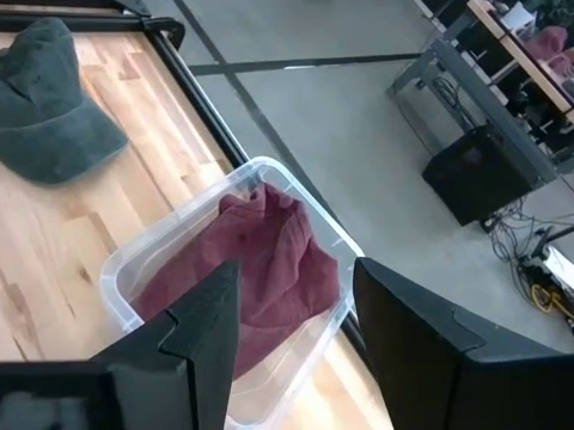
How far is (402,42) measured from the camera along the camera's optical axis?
12.597 ft

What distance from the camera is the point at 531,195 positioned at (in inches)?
130.28

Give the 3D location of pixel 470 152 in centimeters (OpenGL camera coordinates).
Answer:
(116.6, 40.1, -251.4)

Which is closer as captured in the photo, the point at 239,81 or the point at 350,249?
the point at 350,249

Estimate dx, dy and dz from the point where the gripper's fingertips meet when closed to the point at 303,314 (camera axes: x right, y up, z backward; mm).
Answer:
(11, -86, -295)

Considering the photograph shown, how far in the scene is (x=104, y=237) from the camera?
1.488 ft

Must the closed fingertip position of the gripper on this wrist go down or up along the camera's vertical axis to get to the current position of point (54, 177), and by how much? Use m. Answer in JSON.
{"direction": "up", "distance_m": 0.062}

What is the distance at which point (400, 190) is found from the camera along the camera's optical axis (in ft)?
8.33

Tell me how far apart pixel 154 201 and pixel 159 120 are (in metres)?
0.15

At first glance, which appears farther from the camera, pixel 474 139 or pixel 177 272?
pixel 474 139

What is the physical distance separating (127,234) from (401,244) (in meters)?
2.00

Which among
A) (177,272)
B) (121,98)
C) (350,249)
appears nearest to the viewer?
(177,272)

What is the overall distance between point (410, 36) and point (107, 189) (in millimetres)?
4291

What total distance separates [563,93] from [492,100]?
1.261 ft

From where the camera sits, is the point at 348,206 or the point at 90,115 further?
the point at 348,206

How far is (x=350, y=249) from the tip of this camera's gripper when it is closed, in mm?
358

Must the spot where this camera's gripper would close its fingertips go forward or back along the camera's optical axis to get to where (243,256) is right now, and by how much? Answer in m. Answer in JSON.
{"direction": "forward", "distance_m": 0.287}

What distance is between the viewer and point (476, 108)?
3016 mm

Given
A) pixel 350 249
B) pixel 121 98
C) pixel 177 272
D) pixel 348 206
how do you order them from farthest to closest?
pixel 348 206
pixel 121 98
pixel 350 249
pixel 177 272

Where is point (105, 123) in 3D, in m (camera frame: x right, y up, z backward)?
(-0.234, 0.118, -0.487)

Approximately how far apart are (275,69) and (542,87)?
5.421 feet

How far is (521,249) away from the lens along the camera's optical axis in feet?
9.72

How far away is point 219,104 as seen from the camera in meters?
2.00

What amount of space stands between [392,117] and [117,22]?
8.608 feet

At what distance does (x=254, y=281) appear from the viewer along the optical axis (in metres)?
0.38

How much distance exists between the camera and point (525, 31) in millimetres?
2518

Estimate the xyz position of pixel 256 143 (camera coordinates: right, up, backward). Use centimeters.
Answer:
(-16.0, 37.0, -201.0)
